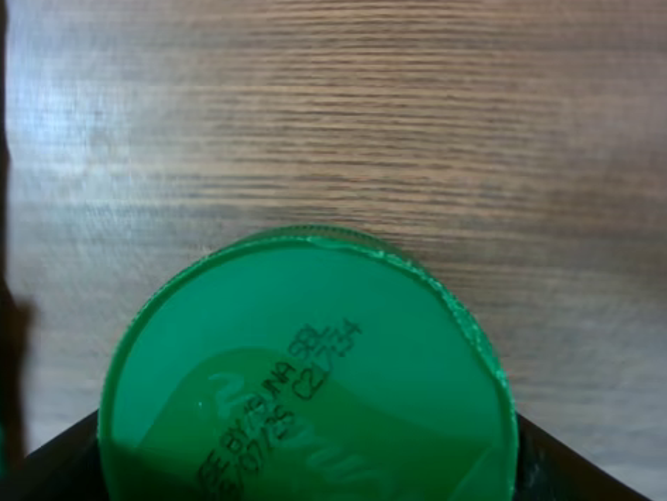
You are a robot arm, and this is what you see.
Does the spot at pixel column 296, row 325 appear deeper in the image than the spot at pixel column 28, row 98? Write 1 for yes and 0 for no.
0

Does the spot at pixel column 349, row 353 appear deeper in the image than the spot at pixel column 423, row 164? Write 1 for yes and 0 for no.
0

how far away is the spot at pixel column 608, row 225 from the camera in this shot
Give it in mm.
150 mm

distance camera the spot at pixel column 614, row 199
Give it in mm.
150 mm

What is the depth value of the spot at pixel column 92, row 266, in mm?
153 mm

